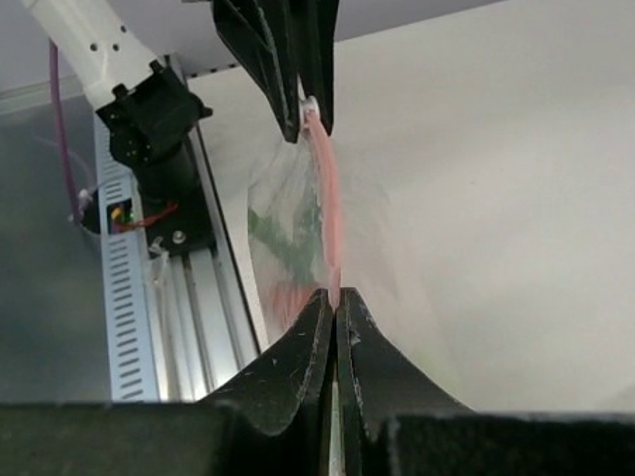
In this picture, how far from the camera is point column 547, row 266?
[1] 184 mm
[2] 311 mm
[3] 885 mm
[4] 524 mm
4
In this picture, how far from the camera is point column 104, row 120?
[1] 1187 mm
[2] 546 mm
2
In this picture, how far from the camera is point column 24, row 357?
[1] 533 mm
[2] 277 mm
[3] 1967 mm
[4] 1024 mm
1
In this picture, how far from the camera is point column 458, row 276?
[1] 796 mm
[2] 1197 mm
[3] 530 mm
3
In this picture, how far from the camera is point column 310, row 2?
[1] 468 mm
[2] 233 mm
2
In this picture, how far from the camera is point column 135, row 61?
[1] 96 mm
[2] 525 mm
[3] 169 mm
[4] 298 mm
2
Not the pixel distance, the real one: how far is point column 458, row 276 from point column 203, row 431?
[1] 512 mm
[2] 278 mm
1
